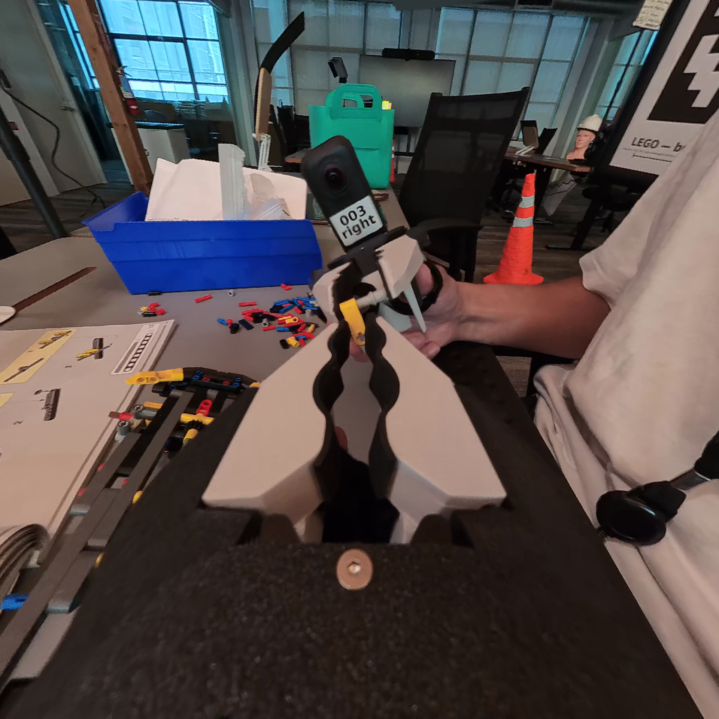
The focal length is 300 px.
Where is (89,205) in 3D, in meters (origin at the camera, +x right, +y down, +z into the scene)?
(-3.137, -1.785, 3.503)

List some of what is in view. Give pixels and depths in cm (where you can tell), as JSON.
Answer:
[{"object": "small yellow connector", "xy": [350, 315]}, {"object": "open instruction book", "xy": [58, 389], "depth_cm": 28.3}, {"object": "short grey axle", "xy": [367, 301], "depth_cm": 15.1}, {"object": "blue bin", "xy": [206, 252], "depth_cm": 42.4}]

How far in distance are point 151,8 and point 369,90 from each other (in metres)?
6.681

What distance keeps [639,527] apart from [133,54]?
25.971ft

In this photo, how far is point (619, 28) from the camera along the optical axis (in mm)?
4774

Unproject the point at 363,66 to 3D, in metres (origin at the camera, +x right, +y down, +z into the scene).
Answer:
(0.056, -4.568, 4.708)

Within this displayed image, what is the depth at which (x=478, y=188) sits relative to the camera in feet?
3.429

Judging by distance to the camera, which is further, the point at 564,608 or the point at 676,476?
the point at 676,476

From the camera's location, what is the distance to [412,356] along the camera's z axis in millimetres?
109

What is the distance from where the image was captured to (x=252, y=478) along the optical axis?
0.224 ft

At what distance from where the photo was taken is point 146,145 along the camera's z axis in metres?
4.061

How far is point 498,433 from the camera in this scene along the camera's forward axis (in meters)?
0.080

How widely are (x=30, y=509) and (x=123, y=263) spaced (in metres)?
0.332

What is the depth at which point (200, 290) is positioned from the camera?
0.463 m

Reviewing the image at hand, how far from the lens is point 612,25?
4.862m

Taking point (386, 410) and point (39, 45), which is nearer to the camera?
point (386, 410)

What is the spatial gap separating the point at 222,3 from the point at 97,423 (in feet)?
25.014
